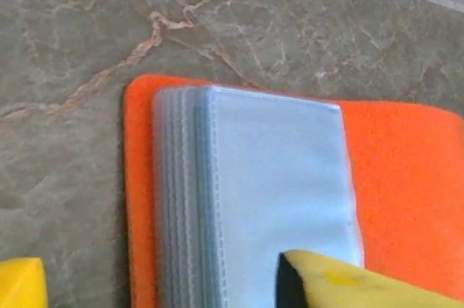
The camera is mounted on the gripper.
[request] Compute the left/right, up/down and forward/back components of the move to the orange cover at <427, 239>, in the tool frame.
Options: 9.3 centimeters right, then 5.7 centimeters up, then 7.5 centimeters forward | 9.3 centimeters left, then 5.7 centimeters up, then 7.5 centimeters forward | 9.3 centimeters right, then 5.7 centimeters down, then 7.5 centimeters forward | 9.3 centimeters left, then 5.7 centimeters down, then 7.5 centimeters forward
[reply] 9.3 centimeters right, then 5.7 centimeters down, then 7.5 centimeters forward
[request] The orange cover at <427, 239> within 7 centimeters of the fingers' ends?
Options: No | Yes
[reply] No
